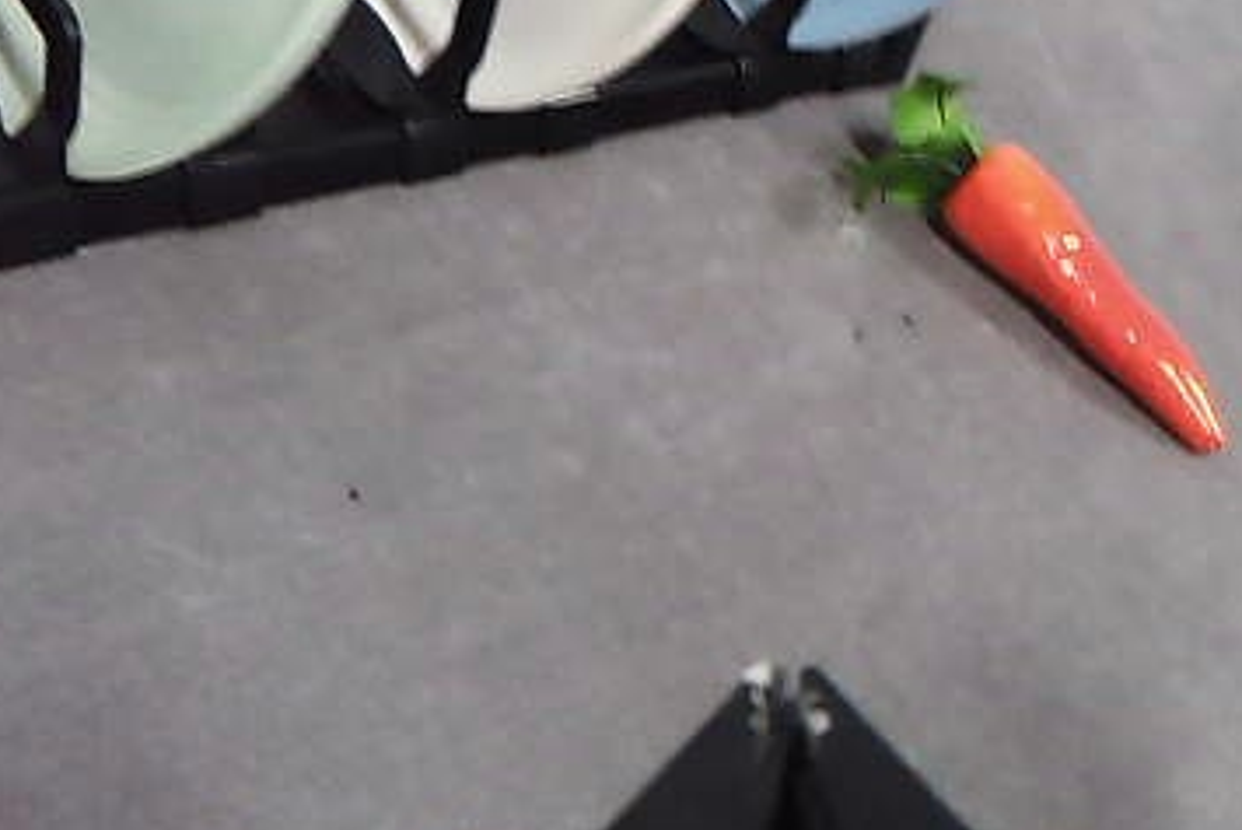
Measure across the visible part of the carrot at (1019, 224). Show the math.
Physical span ≈ 14.1 cm
Opposite edges: (893, 131), (1194, 354)
Span in pixels = √((1194 - 893)² + (354 - 131)²) = 375 px
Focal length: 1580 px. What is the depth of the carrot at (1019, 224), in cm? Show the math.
Depth = focal length · physical span / span in pixels = 1580 · 14.1 / 375 = 59.4 cm
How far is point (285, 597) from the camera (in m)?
0.415
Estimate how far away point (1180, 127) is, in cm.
73.0
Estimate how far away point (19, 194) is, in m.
0.454
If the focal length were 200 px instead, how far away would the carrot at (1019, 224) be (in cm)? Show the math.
Depth = focal length · physical span / span in pixels = 200 · 14.1 / 375 = 7.5 cm
